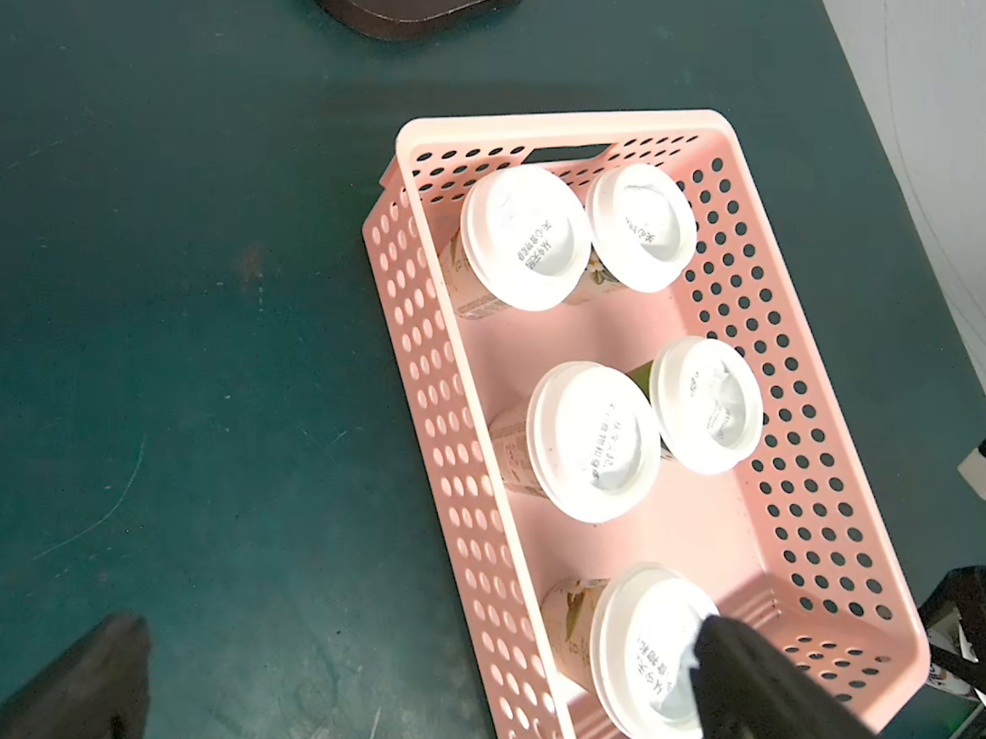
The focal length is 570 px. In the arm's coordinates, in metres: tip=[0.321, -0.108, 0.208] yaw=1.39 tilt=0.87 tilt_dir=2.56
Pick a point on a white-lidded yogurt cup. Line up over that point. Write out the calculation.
White-lidded yogurt cup: pixel (577, 441)
Where the gripper would land: (247, 573)
Error right in the picture ≈ 0.138 m
Error up in the picture ≈ 0.055 m
Picture right, in the arm's axes = (cos(yaw), sin(yaw)) = (cos(1.39), sin(1.39)) = (0.180, 0.984)
Picture up, in the arm's axes = (-sin(yaw), cos(yaw)) = (-0.984, 0.180)
Move = error right × picture right + error up × picture up = 0.138 × (0.180, 0.984) + 0.055 × (-0.984, 0.180) = (-0.029, 0.146) m
Goal = tip + move = (0.321, -0.108) + (-0.029, 0.146) = (0.292, 0.038) m
Distance to move = √((-0.029)² + 0.146²) = 0.149 m
Lined up to begin with (within 0.02 m)? 0.149 ≥ 0.02, so no
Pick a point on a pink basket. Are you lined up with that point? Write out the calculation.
Pink basket: pixel (775, 533)
Where the gripper would land: (247, 573)
Error right in the picture ≈ 0.345 m
Error up in the picture ≈ 0.013 m
Picture right, in the arm's axes = (cos(yaw), sin(yaw)) = (cos(1.39), sin(1.39)) = (0.180, 0.984)
Picture up, in the arm's axes = (-sin(yaw), cos(yaw)) = (-0.984, 0.180)
Move = error right × picture right + error up × picture up = 0.345 × (0.180, 0.984) + 0.013 × (-0.984, 0.180) = (0.049, 0.342) m
Goal = tip + move = (0.321, -0.108) + (0.049, 0.342) = (0.370, 0.234) m
Distance to move = √(0.049² + 0.342²) = 0.345 m
Lined up (within 0.02 m)? 0.345 ≥ 0.02, so no
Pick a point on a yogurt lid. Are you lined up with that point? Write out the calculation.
Yogurt lid: pixel (645, 229)
Where the gripper would land: (247, 573)
Error right in the picture ≈ 0.194 m
Error up in the picture ≈ 0.171 m
Picture right, in the arm's axes = (cos(yaw), sin(yaw)) = (cos(1.39), sin(1.39)) = (0.180, 0.984)
Picture up, in the arm's axes = (-sin(yaw), cos(yaw)) = (-0.984, 0.180)
Move = error right × picture right + error up × picture up = 0.194 × (0.180, 0.984) + 0.171 × (-0.984, 0.180) = (-0.133, 0.222) m
Goal = tip + move = (0.321, -0.108) + (-0.133, 0.222) = (0.188, 0.114) m
Distance to move = √((-0.133)² + 0.222²) = 0.259 m
Lined up (within 0.02 m)? 0.259 ≥ 0.02, so no
